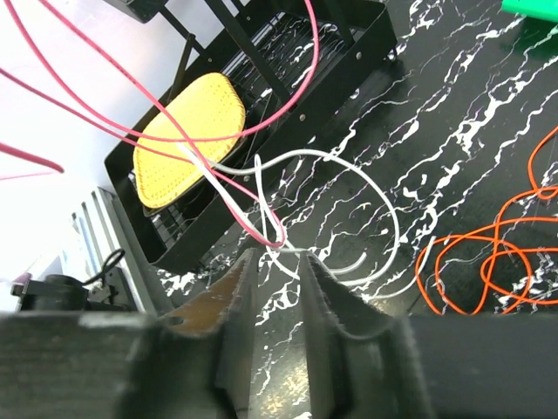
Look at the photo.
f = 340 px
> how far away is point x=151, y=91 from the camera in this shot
Roughly 603 millimetres from the viewpoint.
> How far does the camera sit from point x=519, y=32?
Roughly 363 millimetres from the viewpoint.
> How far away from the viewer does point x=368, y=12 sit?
Roughly 412 millimetres.
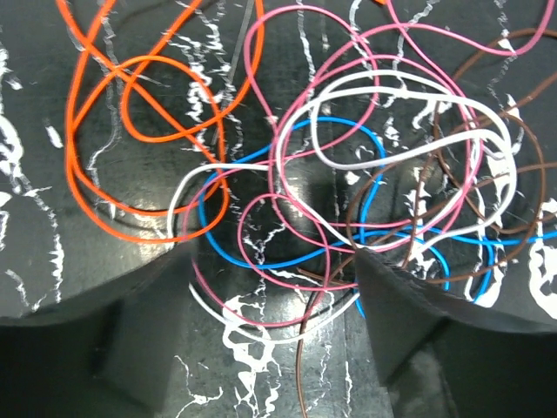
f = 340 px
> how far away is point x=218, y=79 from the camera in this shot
Roughly 160 millimetres from the viewpoint.
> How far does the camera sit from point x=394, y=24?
Roughly 159 millimetres from the viewpoint.
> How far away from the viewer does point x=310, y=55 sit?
Roughly 162 millimetres.
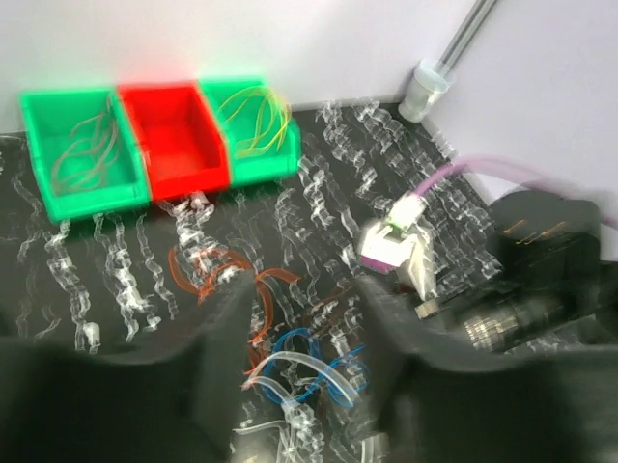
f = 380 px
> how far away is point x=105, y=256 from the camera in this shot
Roughly 498 millimetres from the viewpoint.
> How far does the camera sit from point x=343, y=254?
Roughly 617 millimetres from the viewpoint.
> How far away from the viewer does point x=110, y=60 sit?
Roughly 523 millimetres.
